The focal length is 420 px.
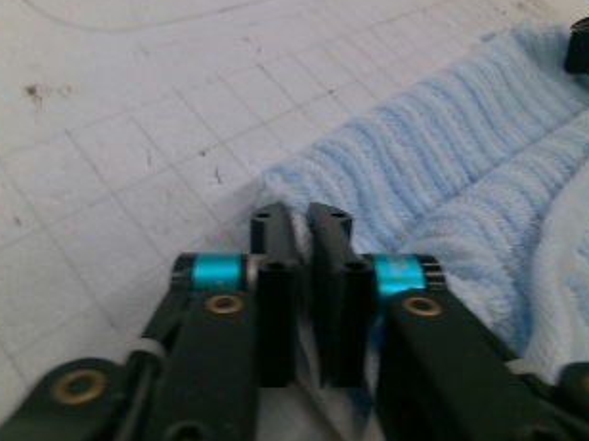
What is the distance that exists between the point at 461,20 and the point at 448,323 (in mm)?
254

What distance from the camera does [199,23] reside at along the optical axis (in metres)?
0.162

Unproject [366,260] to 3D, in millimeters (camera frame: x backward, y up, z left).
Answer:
(-82, -8, -14)

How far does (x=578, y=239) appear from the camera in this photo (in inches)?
5.77

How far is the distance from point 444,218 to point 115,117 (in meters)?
0.109

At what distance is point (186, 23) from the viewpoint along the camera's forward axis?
159mm

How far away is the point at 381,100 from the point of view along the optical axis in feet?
0.603

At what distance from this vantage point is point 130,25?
0.146m

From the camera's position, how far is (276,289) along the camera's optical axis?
78 millimetres

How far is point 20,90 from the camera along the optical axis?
4.49 inches

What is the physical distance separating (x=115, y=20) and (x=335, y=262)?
0.126m

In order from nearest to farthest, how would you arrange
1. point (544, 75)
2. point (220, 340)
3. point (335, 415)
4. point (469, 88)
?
point (220, 340), point (335, 415), point (469, 88), point (544, 75)

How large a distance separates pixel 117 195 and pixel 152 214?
11 millimetres

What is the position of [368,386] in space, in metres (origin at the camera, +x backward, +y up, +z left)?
(-0.086, -0.034, -0.015)

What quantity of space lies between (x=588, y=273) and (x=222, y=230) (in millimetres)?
113

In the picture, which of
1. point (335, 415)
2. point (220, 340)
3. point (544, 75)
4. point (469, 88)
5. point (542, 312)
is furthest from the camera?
point (544, 75)

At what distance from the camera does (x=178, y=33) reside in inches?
6.08

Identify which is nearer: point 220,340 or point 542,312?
point 220,340

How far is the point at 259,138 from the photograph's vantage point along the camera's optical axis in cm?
14.2

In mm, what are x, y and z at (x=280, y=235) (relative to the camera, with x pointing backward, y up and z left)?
(-90, -3, 3)

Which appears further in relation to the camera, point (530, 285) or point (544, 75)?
point (544, 75)

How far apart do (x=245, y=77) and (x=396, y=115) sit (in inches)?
2.47

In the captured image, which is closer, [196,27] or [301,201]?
[301,201]
